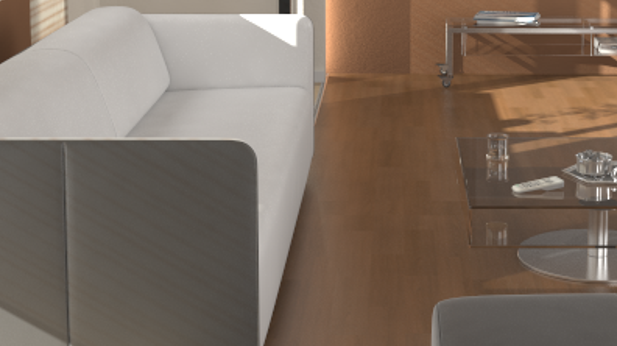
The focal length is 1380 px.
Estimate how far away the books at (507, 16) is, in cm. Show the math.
Edge pixels: (474, 16), (539, 18)
Real span ≈ 35.6 cm
Span in pixels = √((539 - 474)² + (18 - 16)²) = 65 px
Depth = focal length · real span / span in pixels = 1380 · 35.6 / 65 = 755.8 cm
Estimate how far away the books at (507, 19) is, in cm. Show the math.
Edge pixels: (474, 17), (539, 19)
Real span ≈ 36.0 cm
Span in pixels = √((539 - 474)² + (19 - 17)²) = 65 px
Depth = focal length · real span / span in pixels = 1380 · 36.0 / 65 = 764.3 cm
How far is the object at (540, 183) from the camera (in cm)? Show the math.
Edge pixels: (510, 189), (564, 180)
Real span ≈ 16.6 cm
Span in pixels = √((564 - 510)² + (189 - 180)²) = 55 px
Depth = focal length · real span / span in pixels = 1380 · 16.6 / 55 = 416.5 cm
